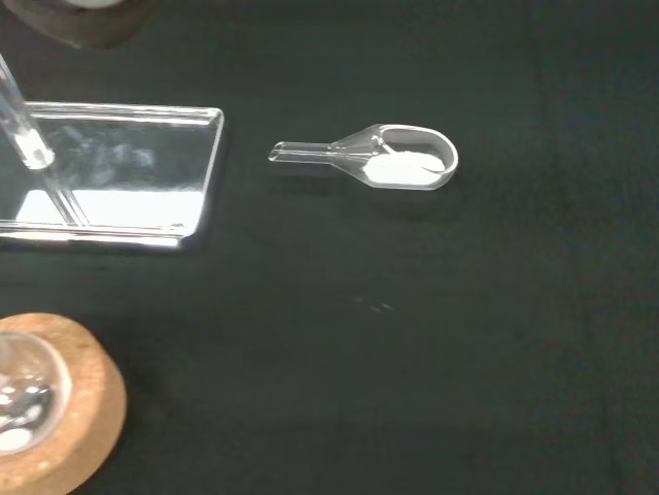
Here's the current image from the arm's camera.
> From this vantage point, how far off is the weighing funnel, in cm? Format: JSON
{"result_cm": 36}
